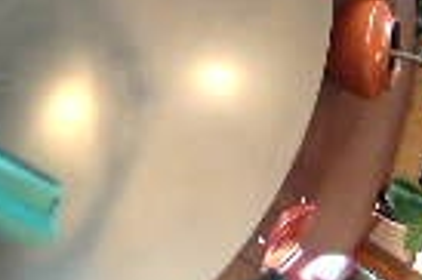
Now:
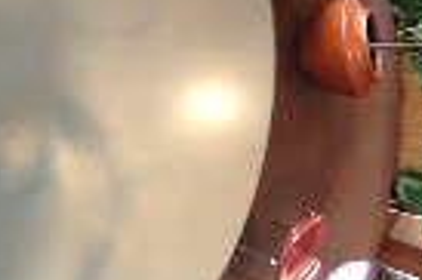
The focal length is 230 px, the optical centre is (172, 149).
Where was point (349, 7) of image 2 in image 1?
[378, 11]
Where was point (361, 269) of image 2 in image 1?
[339, 263]
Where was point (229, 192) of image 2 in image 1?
[272, 168]
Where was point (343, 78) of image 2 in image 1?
[357, 78]
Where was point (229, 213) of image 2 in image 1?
[267, 187]
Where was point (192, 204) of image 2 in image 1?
[244, 174]
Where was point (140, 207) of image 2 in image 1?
[207, 171]
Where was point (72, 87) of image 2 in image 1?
[180, 50]
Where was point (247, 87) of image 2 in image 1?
[305, 78]
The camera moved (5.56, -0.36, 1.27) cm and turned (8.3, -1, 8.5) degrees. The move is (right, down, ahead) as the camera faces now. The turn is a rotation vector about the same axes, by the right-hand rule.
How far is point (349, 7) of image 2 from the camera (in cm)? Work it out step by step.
In image 1: (378, 11)
Lens distortion: too large to triangulate
Depth ≈ 97.3 cm
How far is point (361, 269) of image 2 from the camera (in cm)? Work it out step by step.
In image 1: (339, 263)
Lens distortion: too large to triangulate
Depth ≈ 100.3 cm
